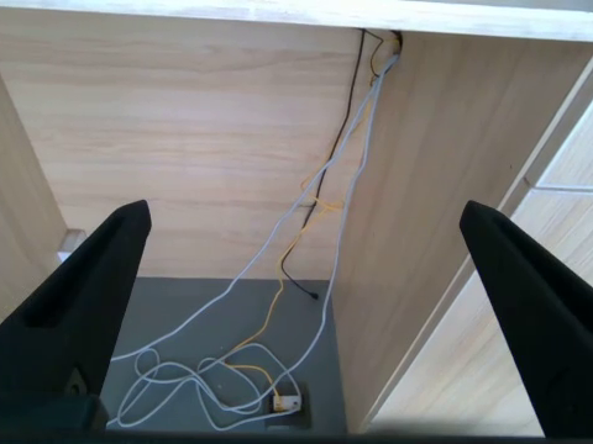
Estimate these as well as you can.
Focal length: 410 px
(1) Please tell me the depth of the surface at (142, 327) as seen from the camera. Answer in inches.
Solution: approximately 45.6 inches
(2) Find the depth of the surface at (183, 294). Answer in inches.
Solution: approximately 48.5 inches
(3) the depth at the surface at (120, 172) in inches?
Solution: approximately 38.9 inches
